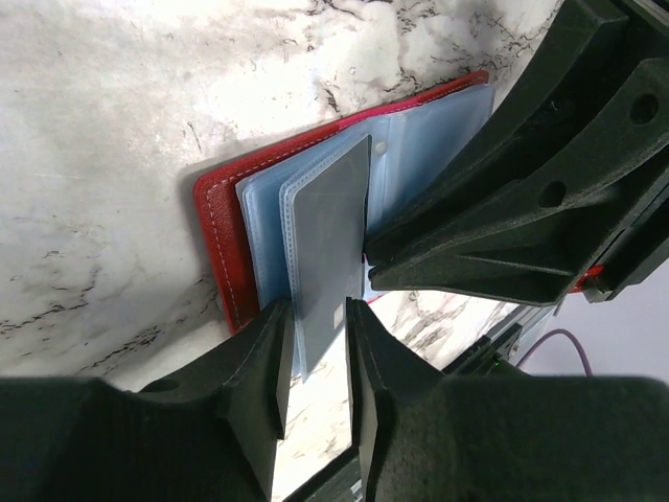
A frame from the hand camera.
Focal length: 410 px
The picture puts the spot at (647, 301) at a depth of 62 cm.
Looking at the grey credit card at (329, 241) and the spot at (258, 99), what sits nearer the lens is the spot at (258, 99).
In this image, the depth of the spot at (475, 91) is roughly 18 cm.
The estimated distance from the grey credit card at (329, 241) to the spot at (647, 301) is 67 cm.
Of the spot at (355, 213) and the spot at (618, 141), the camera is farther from the spot at (355, 213).
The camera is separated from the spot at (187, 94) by 10 cm.
